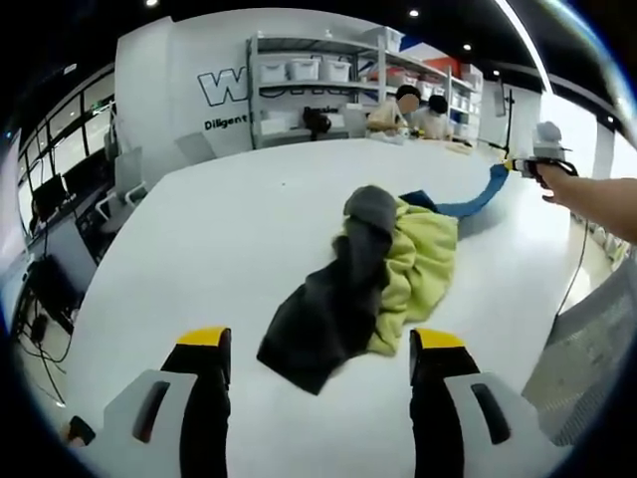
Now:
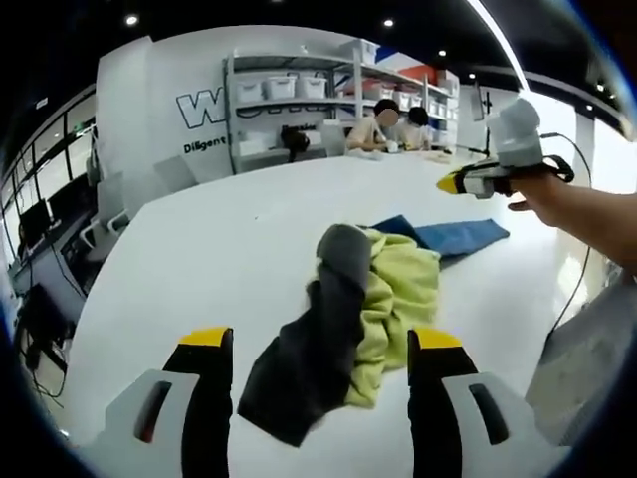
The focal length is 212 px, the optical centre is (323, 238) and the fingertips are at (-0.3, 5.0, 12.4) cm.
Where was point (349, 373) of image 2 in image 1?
[375, 316]
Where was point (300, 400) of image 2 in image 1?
[322, 347]
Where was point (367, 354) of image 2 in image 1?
[391, 301]
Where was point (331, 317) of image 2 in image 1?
[358, 264]
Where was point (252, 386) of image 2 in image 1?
[276, 328]
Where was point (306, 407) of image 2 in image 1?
[328, 352]
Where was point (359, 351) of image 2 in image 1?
[384, 297]
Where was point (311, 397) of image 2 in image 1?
[335, 340]
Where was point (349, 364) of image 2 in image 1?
[375, 309]
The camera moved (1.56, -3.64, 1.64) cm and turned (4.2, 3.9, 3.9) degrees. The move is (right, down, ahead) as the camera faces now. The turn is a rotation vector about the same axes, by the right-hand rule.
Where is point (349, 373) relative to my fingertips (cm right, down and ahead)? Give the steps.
Match in image 1: (375, 316)
Lens distortion: too large to triangulate
Depth by eye: about 14.9 cm
Right of the camera: about 2.2 cm
Down from the camera: about 11.3 cm
From the fingertips = (right, down, depth) - fingertips = (2.2, 11.3, 14.9) - (-0.3, 5.0, 12.4) = (2.5, 6.3, 2.5) cm
Between the fingers? no
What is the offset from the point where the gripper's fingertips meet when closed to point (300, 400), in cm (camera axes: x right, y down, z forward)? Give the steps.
Match in image 1: (322, 347)
Lens distortion: too large to triangulate
Depth by eye: about 13.4 cm
Right of the camera: about -1.9 cm
Down from the camera: about 13.2 cm
From the fingertips = (right, down, depth) - fingertips = (-1.9, 13.2, 13.4) - (-0.3, 5.0, 12.4) = (-1.6, 8.2, 1.0) cm
Between the fingers? no
